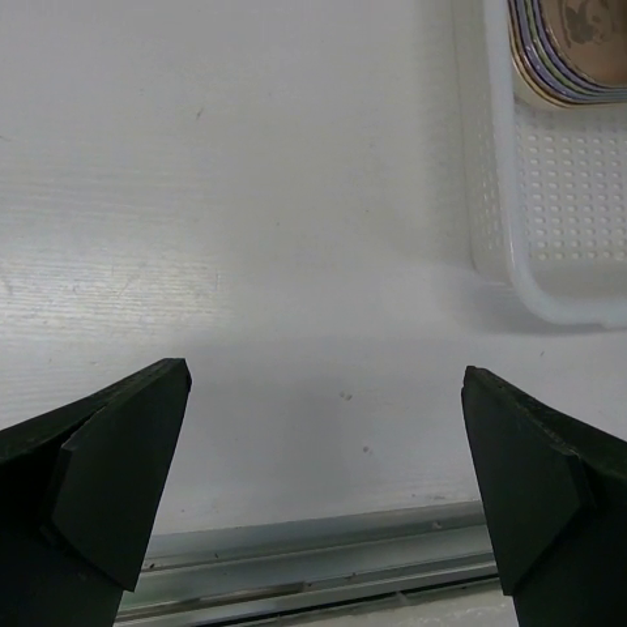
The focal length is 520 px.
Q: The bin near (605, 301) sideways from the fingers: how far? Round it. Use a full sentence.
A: The TCP must translate sideways to align with the bin near (605, 301), by 6 inches right.
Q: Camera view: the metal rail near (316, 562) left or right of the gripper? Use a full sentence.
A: To center on the metal rail near (316, 562), the arm must translate left.
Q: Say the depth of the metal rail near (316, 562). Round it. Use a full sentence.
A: The metal rail near (316, 562) sits 14 inches from the camera.
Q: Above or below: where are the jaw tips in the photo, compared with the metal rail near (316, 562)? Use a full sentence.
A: The jaw tips appear above the metal rail near (316, 562) in the photo.
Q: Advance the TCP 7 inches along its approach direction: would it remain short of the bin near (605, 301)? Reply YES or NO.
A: NO
